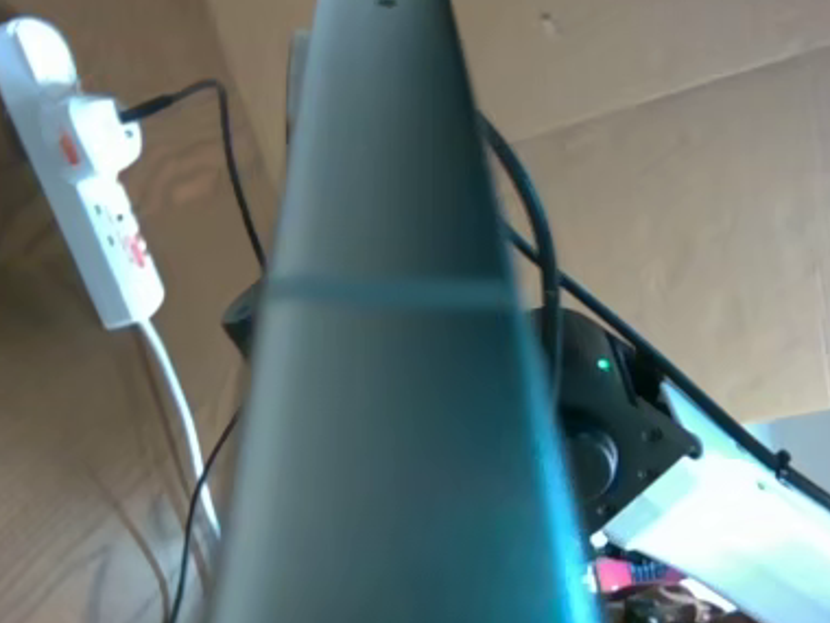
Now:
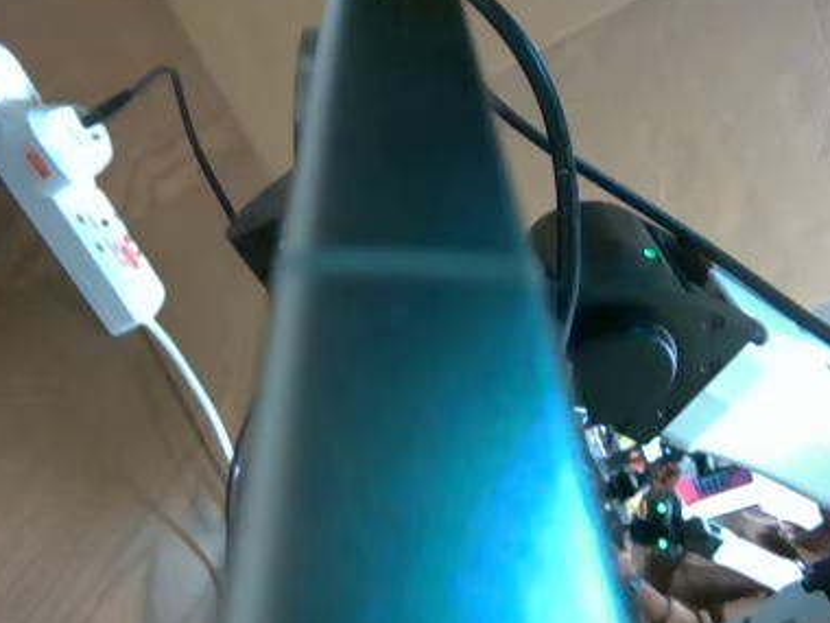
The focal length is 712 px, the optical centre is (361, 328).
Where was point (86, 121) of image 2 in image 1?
[123, 117]
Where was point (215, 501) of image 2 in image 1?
[175, 510]
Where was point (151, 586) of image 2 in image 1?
[100, 585]
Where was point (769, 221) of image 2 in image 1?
[748, 329]
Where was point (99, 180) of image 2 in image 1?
[122, 175]
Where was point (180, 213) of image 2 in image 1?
[189, 219]
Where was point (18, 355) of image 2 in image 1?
[13, 332]
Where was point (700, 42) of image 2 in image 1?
[710, 149]
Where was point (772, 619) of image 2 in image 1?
out of view
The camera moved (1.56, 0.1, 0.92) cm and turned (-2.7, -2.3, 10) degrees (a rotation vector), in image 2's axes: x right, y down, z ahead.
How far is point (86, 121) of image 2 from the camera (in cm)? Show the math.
Same point in image 1: (123, 117)
Lens distortion: small
Corrected for the turn = (123, 117) rotated by (2.7, 2.3, -10) degrees = (115, 126)
Disparity in x = 115 - 86 = 29 px
Pixels from centre = 115 - 361 = -246 px
Depth = (focal length * move right - pixels from centre * move ahead) / disparity = (712 * 1.56 - (-246) * 0.92) / 29 = (1110.72 - (-226.32)) / 29 = 1337.04 / 29 = 46.1 cm
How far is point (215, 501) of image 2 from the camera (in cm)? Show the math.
Same point in image 1: (175, 510)
Lens distortion: small
Corrected for the turn = (175, 510) rotated by (2.7, 2.3, -10) degrees = (238, 500)
Disparity in x = 238 - 215 = 23 px
Pixels from centre = 238 - 361 = -123 px
Depth = (focal length * move right - pixels from centre * move ahead) / disparity = (712 * 1.56 - (-123) * 0.92) / 23 = (1110.72 - (-113.16)) / 23 = 1223.88 / 23 = 53.2 cm
